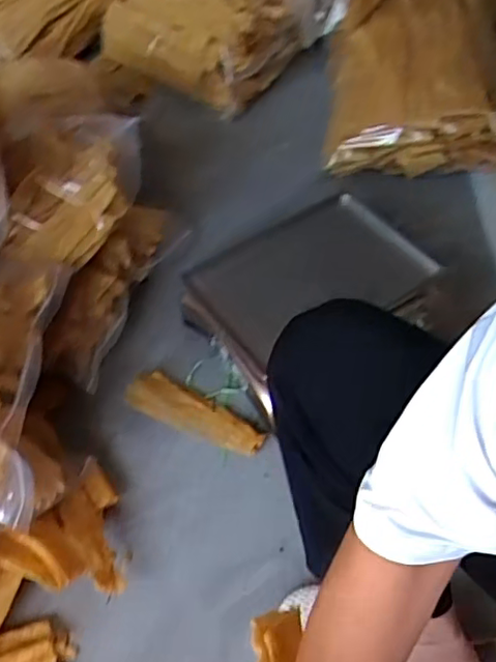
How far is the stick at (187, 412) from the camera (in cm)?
98.3
